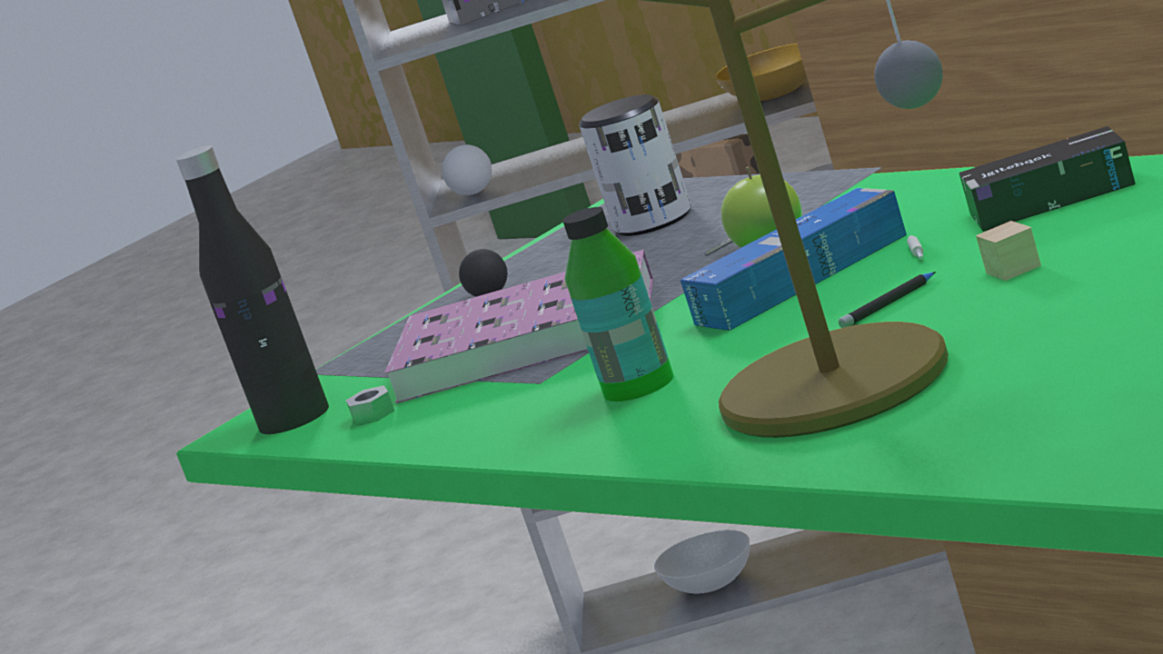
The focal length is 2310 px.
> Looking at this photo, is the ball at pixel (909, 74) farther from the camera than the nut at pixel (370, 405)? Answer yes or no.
No.
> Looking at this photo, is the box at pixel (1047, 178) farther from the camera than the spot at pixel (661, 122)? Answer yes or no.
No.
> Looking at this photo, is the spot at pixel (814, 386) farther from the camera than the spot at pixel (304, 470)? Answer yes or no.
No.
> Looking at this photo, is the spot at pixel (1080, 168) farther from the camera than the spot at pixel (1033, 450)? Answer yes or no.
Yes.
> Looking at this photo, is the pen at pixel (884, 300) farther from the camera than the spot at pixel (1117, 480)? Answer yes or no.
Yes.
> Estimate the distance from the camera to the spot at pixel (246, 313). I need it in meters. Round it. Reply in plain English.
The camera is separated from the spot at pixel (246, 313) by 1.8 m.
